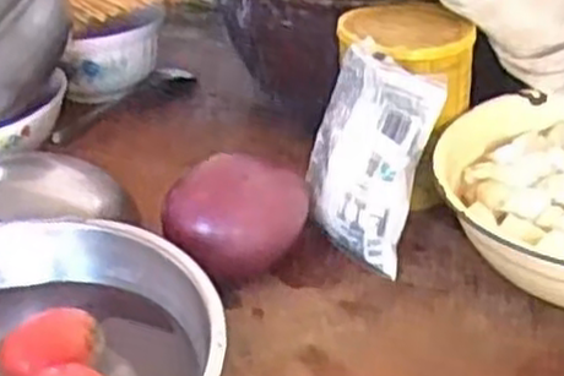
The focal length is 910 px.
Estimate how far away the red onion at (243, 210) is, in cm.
62.9
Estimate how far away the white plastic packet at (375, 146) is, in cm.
63.5
